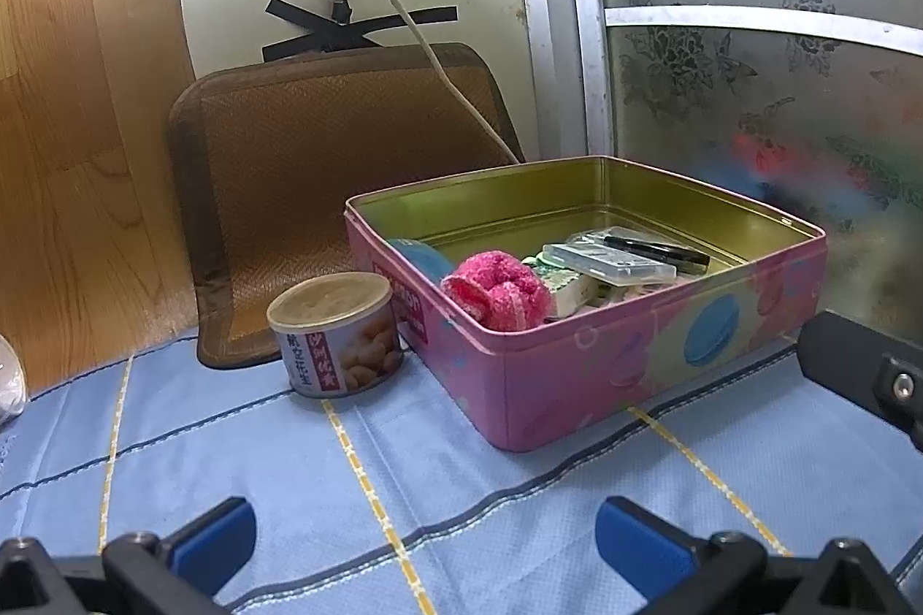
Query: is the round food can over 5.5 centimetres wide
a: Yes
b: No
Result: a
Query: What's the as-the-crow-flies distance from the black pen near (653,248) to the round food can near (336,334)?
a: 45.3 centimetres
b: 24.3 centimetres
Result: b
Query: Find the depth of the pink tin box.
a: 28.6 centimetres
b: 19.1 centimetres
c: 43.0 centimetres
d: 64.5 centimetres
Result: a
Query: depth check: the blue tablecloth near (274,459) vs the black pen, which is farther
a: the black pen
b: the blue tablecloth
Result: a
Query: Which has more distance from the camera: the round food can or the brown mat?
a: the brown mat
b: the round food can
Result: a
